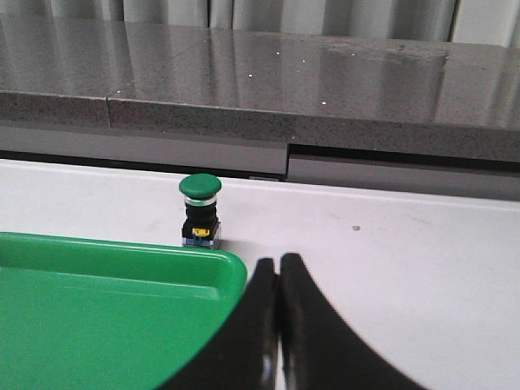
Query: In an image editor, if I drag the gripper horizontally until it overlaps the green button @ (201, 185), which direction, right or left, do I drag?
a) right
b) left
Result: b) left
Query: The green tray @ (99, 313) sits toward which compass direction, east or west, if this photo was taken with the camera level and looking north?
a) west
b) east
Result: a) west
